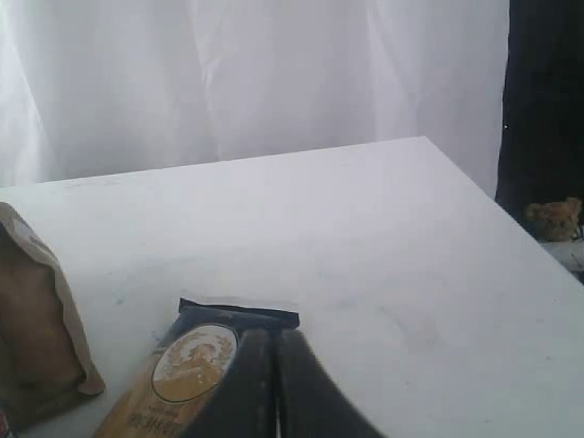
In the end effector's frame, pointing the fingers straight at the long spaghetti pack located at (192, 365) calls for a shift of 0.047 m left and 0.131 m down.
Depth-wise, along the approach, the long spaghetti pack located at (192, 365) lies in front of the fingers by 0.194 m.
